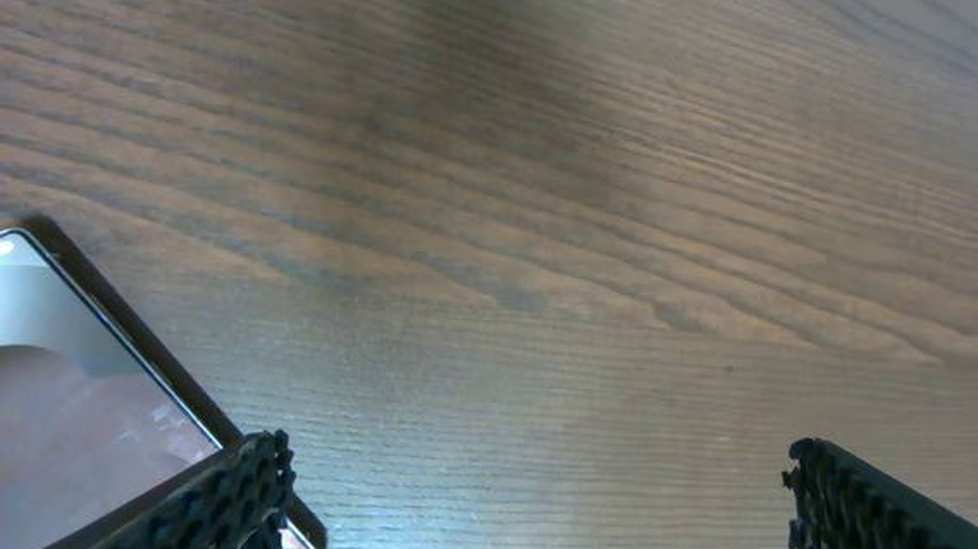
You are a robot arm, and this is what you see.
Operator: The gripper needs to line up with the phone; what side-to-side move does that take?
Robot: 6.1 inches to the left
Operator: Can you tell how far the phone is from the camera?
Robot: approx. 7.6 inches
